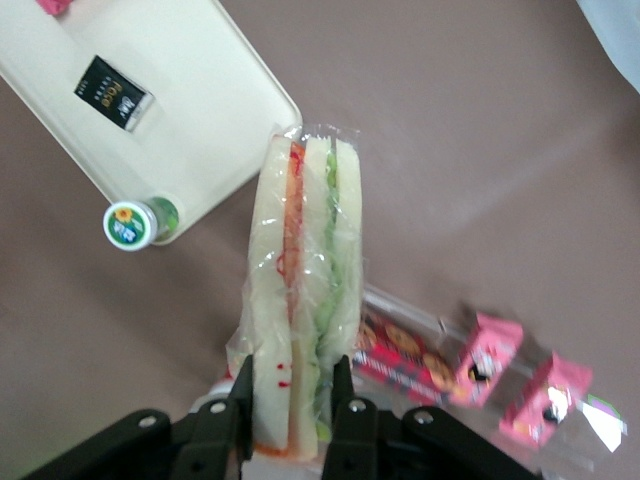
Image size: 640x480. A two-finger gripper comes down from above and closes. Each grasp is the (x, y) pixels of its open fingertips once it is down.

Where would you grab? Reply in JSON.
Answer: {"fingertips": [[103, 120], [134, 70]]}

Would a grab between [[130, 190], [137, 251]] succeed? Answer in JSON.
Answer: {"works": true}

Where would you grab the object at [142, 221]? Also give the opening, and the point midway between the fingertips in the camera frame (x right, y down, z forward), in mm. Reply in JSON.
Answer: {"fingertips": [[128, 190], [152, 252]], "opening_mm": 77, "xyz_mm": [-217, -22, 454]}

